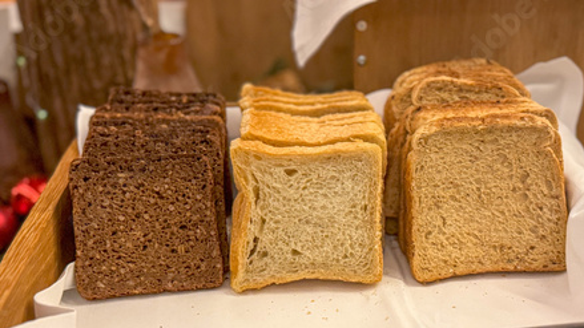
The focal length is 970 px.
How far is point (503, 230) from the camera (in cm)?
69.4
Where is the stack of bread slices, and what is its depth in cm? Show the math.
Position in the image: (472, 173)
Edges: (440, 64), (504, 271)
Size in pixels = √((504 − 440)² + (271 − 64)²) = 217 px
True size ≈ 15.5 cm
Distance from the camera = focal length × true size ÷ size in pixels = 970 × 15.5 ÷ 217 = 69.3 cm
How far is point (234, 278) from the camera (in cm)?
67.8
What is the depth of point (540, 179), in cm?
68.6
